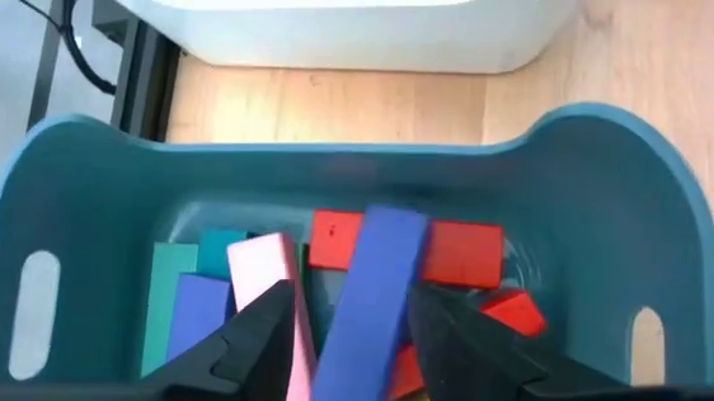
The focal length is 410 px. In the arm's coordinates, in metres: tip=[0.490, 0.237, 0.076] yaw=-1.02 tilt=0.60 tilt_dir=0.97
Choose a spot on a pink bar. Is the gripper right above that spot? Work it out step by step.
Pink bar: at (262, 260)
Spot straight below the gripper: (375, 306)
Gap right in the picture: about -0.045 m
Gap up in the picture: about 0.018 m
Picture right, in the arm's axes = (cos(yaw), sin(yaw)) = (cos(-1.02), sin(-1.02)) = (0.523, -0.852)
Picture up, in the arm's axes = (-sin(yaw), cos(yaw)) = (0.852, 0.523)
Move = gap right * picture right + gap up * picture up = -0.045 * (0.523, -0.852) + 0.018 * (0.852, 0.523) = (-0.008, 0.048) m
New position = tip + move = (0.490, 0.237) + (-0.008, 0.048) = (0.482, 0.285) m
Length of the move = sqrt((-0.008)^2 + 0.048^2) = 0.049 m
Lined up (within 0.02 m)? 0.049 >= 0.02, so no
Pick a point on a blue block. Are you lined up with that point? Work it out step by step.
Blue block: at (350, 387)
Spot straight below the gripper: (375, 306)
Gap right in the picture: about -0.010 m
Gap up in the picture: about -0.027 m
Picture right, in the arm's axes = (cos(yaw), sin(yaw)) = (cos(-1.02), sin(-1.02)) = (0.523, -0.852)
Picture up, in the arm's axes = (-sin(yaw), cos(yaw)) = (0.852, 0.523)
Move = gap right * picture right + gap up * picture up = -0.010 * (0.523, -0.852) + (-0.027) * (0.852, 0.523) = (-0.028, -0.006) m
New position = tip + move = (0.490, 0.237) + (-0.028, -0.006) = (0.462, 0.231) m
Length of the move = sqrt((-0.028)^2 + (-0.006)^2) = 0.029 m
Lined up (within 0.02 m)? 0.029 >= 0.02, so no
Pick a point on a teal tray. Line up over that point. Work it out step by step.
Teal tray: at (585, 185)
Spot straight below the gripper: (375, 306)
Gap right in the picture: about 0.065 m
Gap up in the picture: about 0.034 m
Picture right, in the arm's axes = (cos(yaw), sin(yaw)) = (cos(-1.02), sin(-1.02)) = (0.523, -0.852)
Picture up, in the arm's axes = (-sin(yaw), cos(yaw)) = (0.852, 0.523)
Move = gap right * picture right + gap up * picture up = 0.065 * (0.523, -0.852) + 0.034 * (0.852, 0.523) = (0.063, -0.038) m
New position = tip + move = (0.490, 0.237) + (0.063, -0.038) = (0.553, 0.199) m
Length of the move = sqrt(0.063^2 + (-0.038)^2) = 0.074 m
Lined up before moving (within 0.02 m)? 0.074 >= 0.02, so no
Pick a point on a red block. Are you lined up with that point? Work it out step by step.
Red block: at (463, 255)
Spot straight below the gripper: (375, 306)
Gap right in the picture: about 0.031 m
Gap up in the picture: about 0.018 m
Picture right, in the arm's axes = (cos(yaw), sin(yaw)) = (cos(-1.02), sin(-1.02)) = (0.523, -0.852)
Picture up, in the arm's axes = (-sin(yaw), cos(yaw)) = (0.852, 0.523)
Move = gap right * picture right + gap up * picture up = 0.031 * (0.523, -0.852) + 0.018 * (0.852, 0.523) = (0.032, -0.017) m
New position = tip + move = (0.490, 0.237) + (0.032, -0.017) = (0.522, 0.220) m
Length of the move = sqrt(0.032^2 + (-0.017)^2) = 0.036 m
Lined up (within 0.02 m)? 0.036 >= 0.02, so no
